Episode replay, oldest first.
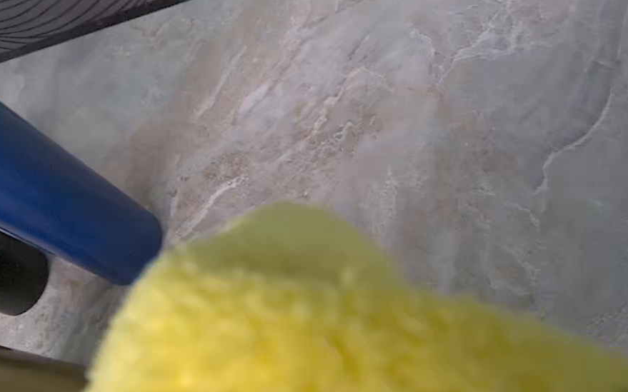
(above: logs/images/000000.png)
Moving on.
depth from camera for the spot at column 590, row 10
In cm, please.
Estimated at 35.7 cm.
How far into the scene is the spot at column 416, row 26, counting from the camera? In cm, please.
39.9 cm, roughly.
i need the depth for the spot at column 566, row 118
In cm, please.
Close to 32.8 cm.
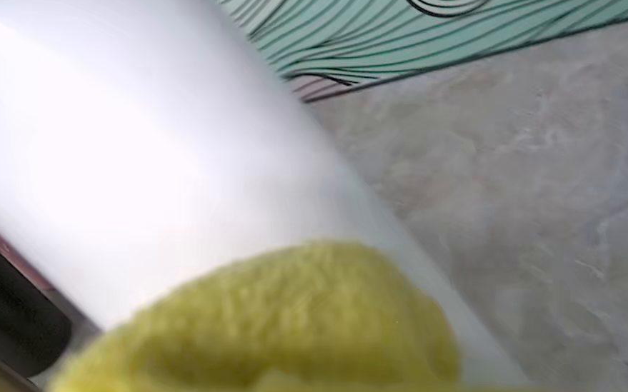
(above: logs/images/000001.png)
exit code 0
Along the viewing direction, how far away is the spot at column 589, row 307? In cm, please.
29.6 cm, roughly.
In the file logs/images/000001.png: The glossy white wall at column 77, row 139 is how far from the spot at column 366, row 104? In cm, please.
It comes to 45.1 cm.
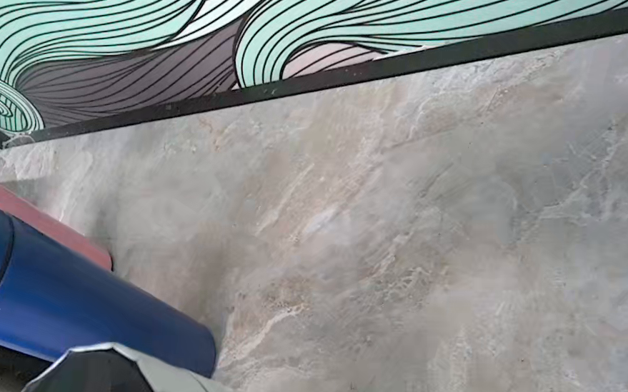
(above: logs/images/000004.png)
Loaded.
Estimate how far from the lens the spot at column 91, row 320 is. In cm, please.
I'd estimate 27.9 cm.
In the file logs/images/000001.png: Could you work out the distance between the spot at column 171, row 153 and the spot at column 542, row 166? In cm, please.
Roughly 35.9 cm.
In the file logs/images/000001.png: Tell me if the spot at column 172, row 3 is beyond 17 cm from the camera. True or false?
False.
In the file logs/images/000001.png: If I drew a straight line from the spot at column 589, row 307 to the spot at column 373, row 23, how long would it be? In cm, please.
Roughly 35.1 cm in a straight line.
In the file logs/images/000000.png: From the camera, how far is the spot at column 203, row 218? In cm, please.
I'd estimate 38.3 cm.
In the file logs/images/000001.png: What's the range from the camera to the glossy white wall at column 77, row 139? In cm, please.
I'd say 8.4 cm.
